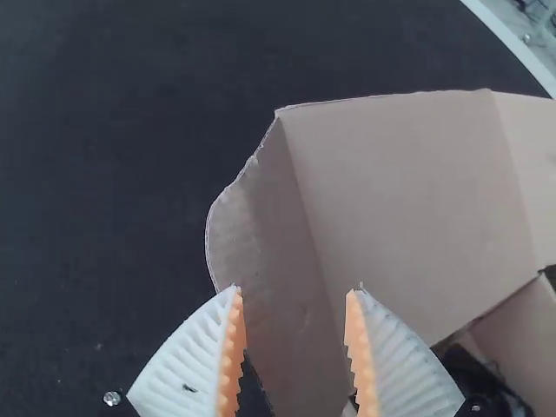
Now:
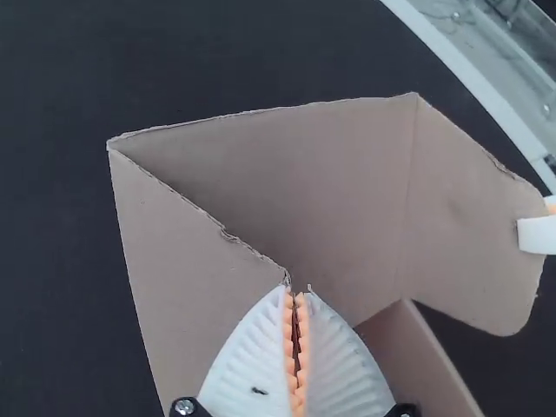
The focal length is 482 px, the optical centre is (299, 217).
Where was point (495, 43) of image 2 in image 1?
out of view
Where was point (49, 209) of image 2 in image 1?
[170, 193]
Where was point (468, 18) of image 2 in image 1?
[539, 41]
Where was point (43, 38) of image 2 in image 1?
[150, 20]
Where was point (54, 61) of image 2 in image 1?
[165, 43]
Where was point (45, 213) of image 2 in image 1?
[166, 196]
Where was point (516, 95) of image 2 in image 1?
out of view
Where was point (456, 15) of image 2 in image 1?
[527, 37]
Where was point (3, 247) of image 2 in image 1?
[114, 229]
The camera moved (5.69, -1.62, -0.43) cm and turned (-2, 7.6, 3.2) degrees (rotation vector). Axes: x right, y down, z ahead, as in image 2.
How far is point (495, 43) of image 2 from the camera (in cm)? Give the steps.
Match in image 1: out of view, so can't triangulate
Depth by eye ≈ 330.1 cm
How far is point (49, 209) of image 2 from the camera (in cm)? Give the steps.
Match in image 1: (170, 193)
Lens distortion: too large to triangulate
Depth by eye ≈ 32.9 cm
